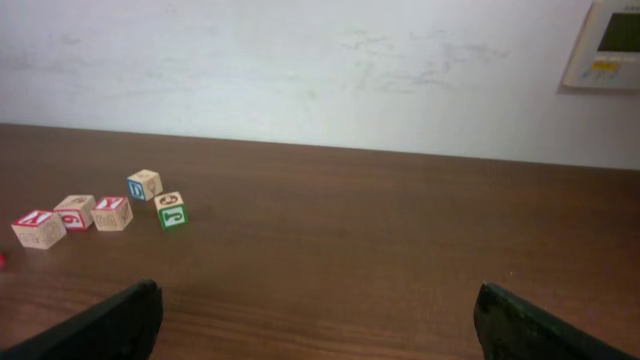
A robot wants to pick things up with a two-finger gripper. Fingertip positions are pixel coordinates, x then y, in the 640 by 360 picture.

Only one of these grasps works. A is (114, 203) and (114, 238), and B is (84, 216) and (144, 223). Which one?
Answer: A

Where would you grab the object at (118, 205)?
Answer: [[99, 235], [133, 207]]

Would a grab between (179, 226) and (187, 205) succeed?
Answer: Yes

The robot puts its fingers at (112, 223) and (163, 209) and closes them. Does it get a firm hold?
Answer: No

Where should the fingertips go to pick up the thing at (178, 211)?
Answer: [[150, 222], [193, 210]]

